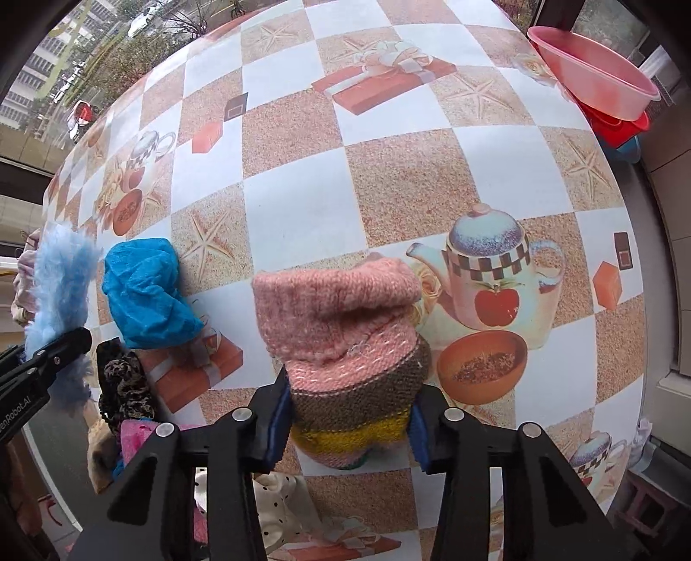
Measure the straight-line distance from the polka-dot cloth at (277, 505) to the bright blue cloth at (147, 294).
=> About 12.7 cm
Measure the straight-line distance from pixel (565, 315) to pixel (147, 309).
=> About 22.4 cm
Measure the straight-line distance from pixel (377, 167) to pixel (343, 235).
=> About 4.4 cm
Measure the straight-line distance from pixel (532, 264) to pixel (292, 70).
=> About 21.2 cm
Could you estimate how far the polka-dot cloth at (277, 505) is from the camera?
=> About 10.5 cm
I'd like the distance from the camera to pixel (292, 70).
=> About 14.5 cm
